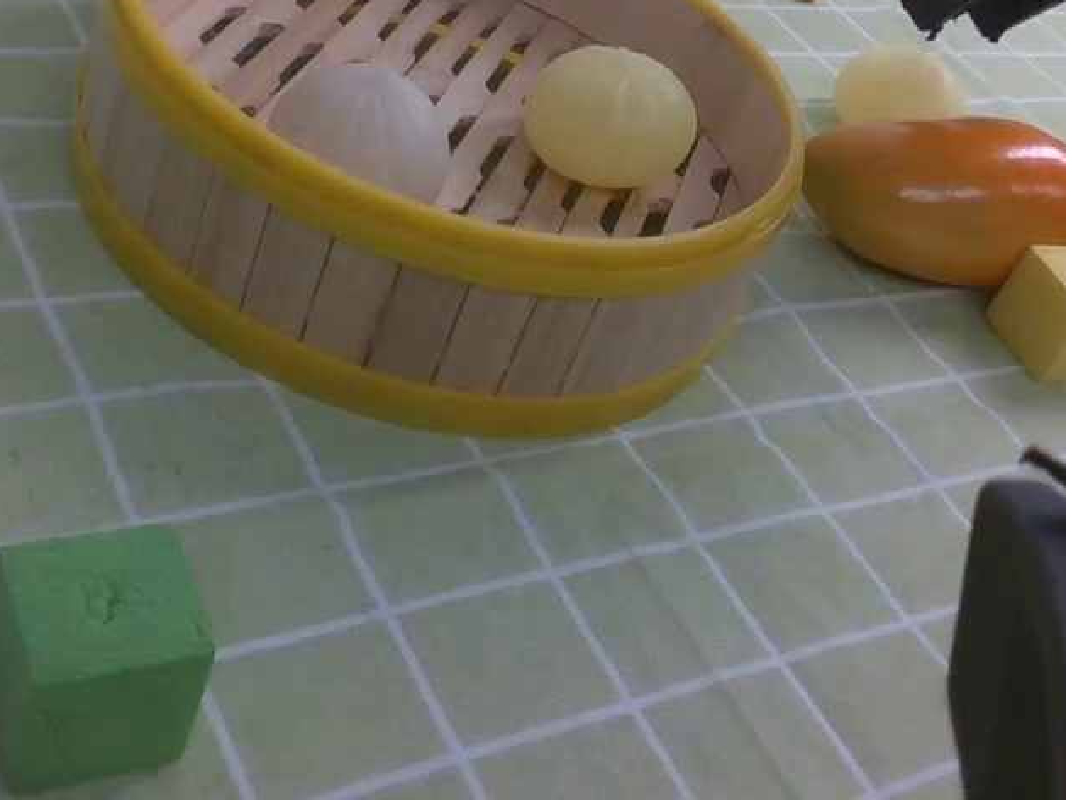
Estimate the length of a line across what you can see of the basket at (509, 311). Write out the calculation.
True span: about 19.0 cm
Edges: (100, 15), (746, 282)
Apparent span = sqrt((746 - 100)^2 + (282 - 15)^2) = 699 px
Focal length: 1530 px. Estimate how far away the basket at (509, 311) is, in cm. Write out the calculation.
Depth = focal length * true span / apparent span = 1530 * 19.0 / 699 = 41.6 cm
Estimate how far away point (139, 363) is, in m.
0.39
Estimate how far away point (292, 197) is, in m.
0.37
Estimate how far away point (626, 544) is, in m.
0.39
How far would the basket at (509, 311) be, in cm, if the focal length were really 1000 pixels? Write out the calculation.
Depth = focal length * true span / apparent span = 1000 * 19.0 / 699 = 27.2 cm
